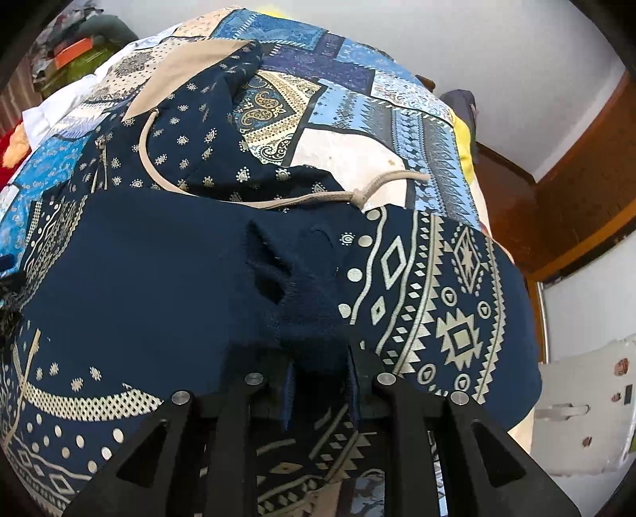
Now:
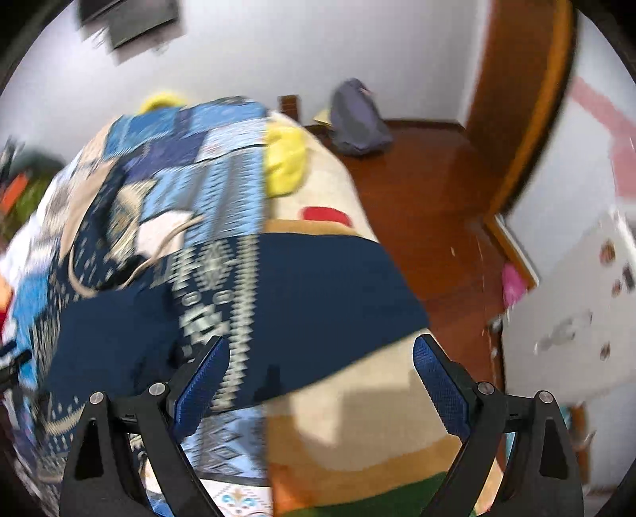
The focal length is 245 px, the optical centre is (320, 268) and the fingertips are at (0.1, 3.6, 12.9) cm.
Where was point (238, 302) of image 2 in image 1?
[493, 322]
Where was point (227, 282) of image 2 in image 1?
[482, 291]
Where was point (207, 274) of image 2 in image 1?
[466, 269]
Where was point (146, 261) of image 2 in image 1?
[344, 192]
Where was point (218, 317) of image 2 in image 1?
[476, 335]
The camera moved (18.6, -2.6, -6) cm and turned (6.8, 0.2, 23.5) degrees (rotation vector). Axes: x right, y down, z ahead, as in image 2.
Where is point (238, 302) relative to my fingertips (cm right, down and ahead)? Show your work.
Same point in image 1: (493, 322)
Lens distortion: too large to triangulate
Estimated depth ~ 18.7 cm
Right of the camera ~ -6.6 cm
Down from the camera ~ 2.8 cm
Offset = (right, down, depth) - fingertips = (-6.6, 2.8, 18.7) - (0.1, 3.6, 12.9) = (-6.7, -0.8, 5.8) cm
Between the fingers? no
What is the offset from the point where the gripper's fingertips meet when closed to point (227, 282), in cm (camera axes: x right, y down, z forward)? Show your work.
Same point in image 1: (482, 291)
Lens distortion: too large to triangulate
Estimated depth ~ 19.5 cm
Right of the camera ~ -7.8 cm
Down from the camera ~ 1.2 cm
Offset = (right, down, depth) - fingertips = (-7.8, 1.2, 19.5) - (0.1, 3.6, 12.9) = (-7.9, -2.4, 6.6) cm
Between the fingers? no
